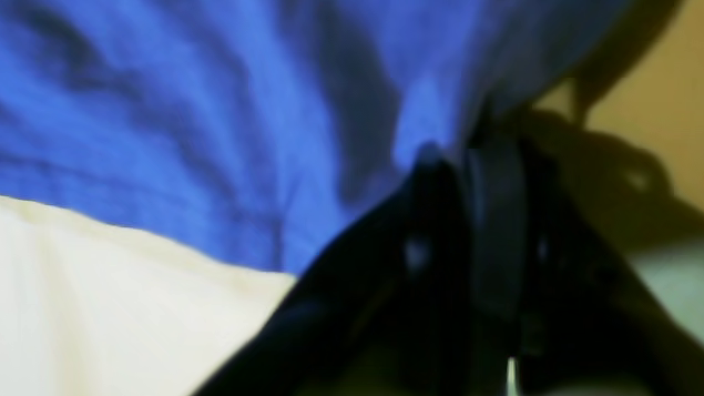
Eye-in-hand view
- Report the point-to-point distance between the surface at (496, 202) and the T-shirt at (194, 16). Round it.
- 5 inches
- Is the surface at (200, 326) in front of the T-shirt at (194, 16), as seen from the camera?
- no
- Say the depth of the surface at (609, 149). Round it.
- 4 inches
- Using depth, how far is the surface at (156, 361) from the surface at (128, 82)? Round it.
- 4 inches
